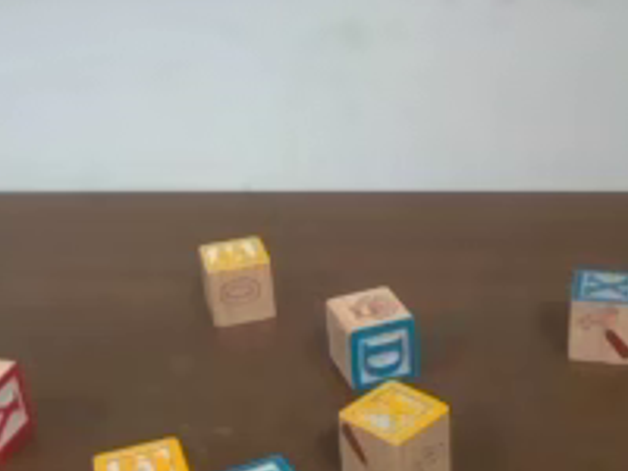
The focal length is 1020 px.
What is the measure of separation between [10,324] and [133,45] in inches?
7.55

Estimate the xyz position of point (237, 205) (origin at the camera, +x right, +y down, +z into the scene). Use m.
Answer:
(-0.045, -0.017, 0.628)

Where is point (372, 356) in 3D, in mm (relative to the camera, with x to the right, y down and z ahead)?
(25, 51, 430)

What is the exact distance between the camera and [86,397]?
1.482ft

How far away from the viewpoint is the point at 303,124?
0.62 metres

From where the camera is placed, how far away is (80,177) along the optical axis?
66.5 cm

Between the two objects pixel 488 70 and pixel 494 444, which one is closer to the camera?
pixel 494 444

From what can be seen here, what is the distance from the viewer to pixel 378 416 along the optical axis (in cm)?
36.4

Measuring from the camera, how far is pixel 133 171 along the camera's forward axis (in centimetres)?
65.6

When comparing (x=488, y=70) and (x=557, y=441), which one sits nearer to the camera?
(x=557, y=441)

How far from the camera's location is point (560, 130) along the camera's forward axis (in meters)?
0.60

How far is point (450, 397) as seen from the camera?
0.43 meters

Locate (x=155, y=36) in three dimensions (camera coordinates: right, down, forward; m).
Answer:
(-0.091, -0.115, 0.615)

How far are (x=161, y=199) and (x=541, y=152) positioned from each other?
235 mm

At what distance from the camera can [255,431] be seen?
416 mm

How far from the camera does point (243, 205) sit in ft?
2.06

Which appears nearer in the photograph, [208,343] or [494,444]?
[494,444]

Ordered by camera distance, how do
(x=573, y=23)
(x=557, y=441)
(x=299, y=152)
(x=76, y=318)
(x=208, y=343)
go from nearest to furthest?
(x=557, y=441), (x=208, y=343), (x=76, y=318), (x=573, y=23), (x=299, y=152)

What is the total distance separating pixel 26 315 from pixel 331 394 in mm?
175

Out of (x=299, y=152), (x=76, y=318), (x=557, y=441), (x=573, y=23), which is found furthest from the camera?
(x=299, y=152)

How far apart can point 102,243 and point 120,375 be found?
0.14m

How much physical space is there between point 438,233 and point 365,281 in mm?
67

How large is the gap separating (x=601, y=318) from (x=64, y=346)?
25.1 cm
